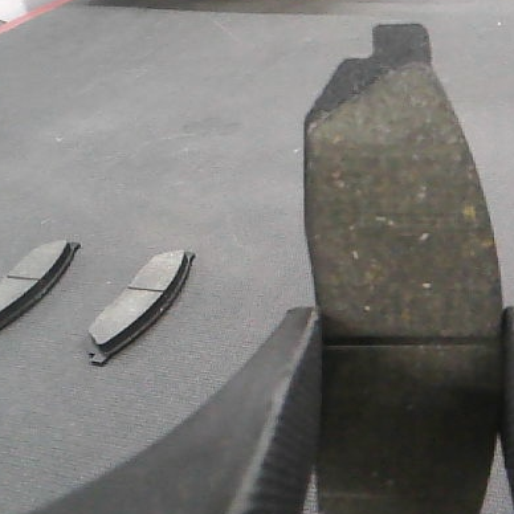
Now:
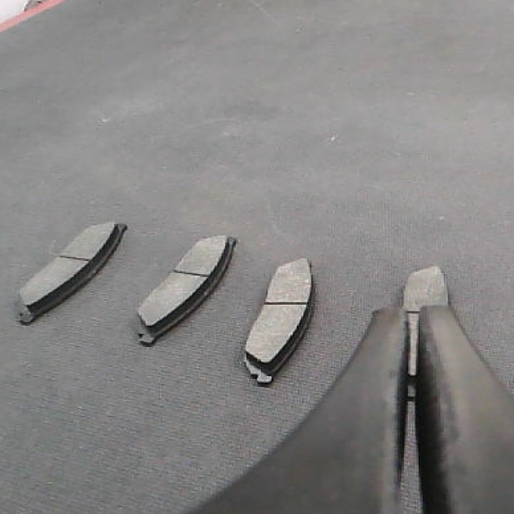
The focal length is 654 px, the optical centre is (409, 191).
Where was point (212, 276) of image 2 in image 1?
[168, 291]
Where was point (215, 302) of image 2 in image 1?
[171, 318]
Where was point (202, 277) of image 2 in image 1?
[157, 293]
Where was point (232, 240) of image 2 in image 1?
[190, 254]
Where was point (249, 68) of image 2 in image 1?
[210, 85]
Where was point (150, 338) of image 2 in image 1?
[102, 357]
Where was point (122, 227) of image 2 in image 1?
[74, 245]
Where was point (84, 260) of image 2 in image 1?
[32, 280]
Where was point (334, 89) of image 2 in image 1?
[297, 103]
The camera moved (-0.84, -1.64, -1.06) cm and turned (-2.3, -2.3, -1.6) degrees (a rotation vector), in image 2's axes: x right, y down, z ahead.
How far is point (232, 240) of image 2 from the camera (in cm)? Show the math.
Match in image 1: (190, 254)
Lens distortion: small
Corrected for the turn = (190, 254) rotated by (2.3, 2.3, 1.6) degrees = (218, 221)
Disparity in y = 221 - 240 = -19 px
Pixels from centre = 221 - 191 = 30 px
Depth = (focal length * move down - pixels from centre * move ahead) / disparity = (654 * (-1.64) - 30 * (-1.06)) / (-19) = (-1072.56 - (-31.8)) / (-19) = -1040.76 / (-19) = 54.8 cm
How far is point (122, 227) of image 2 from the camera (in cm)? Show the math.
Match in image 1: (74, 245)
Lens distortion: small
Corrected for the turn = (74, 245) rotated by (2.3, 2.3, 1.6) degrees = (106, 209)
Disparity in y = 209 - 227 = -18 px
Pixels from centre = 209 - 191 = 18 px
Depth = (focal length * move down - pixels from centre * move ahead) / disparity = (654 * (-1.64) - 18 * (-1.06)) / (-18) = (-1072.56 - (-19.08)) / (-18) = -1053.48 / (-18) = 58.5 cm
